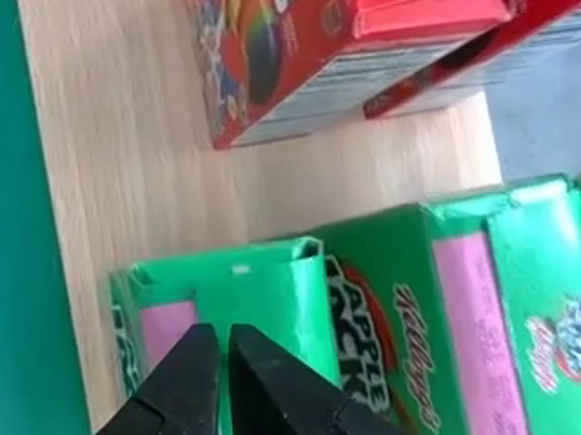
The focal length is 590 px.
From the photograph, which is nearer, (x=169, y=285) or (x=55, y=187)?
(x=169, y=285)

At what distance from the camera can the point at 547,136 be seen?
1.36 m

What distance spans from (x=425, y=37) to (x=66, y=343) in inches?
7.58

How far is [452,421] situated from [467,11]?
9.2cm

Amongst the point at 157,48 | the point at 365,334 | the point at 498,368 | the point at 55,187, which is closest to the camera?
the point at 498,368

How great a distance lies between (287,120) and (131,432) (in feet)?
0.53

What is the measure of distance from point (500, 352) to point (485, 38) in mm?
108

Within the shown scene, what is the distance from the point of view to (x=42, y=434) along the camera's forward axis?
0.797 ft

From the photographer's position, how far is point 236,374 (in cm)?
9.2

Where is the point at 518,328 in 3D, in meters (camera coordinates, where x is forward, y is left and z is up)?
(0.136, -0.048, -0.024)

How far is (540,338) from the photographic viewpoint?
0.14 metres

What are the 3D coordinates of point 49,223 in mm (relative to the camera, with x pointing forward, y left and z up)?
(255, 109, -2)

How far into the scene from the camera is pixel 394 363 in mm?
156

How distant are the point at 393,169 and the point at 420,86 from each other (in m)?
0.05

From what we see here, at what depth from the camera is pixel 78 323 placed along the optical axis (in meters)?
0.22

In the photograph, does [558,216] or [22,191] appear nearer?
[558,216]

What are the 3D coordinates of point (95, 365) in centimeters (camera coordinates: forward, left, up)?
(21.6, 7.5, -5.7)

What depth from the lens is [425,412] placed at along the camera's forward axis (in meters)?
0.15

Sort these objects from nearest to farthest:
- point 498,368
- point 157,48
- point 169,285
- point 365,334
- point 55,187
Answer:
point 169,285 < point 498,368 < point 365,334 < point 55,187 < point 157,48

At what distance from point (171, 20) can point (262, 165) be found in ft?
0.23

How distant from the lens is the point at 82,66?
22.8 centimetres

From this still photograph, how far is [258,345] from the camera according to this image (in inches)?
3.75

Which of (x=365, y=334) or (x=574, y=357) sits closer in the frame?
(x=574, y=357)
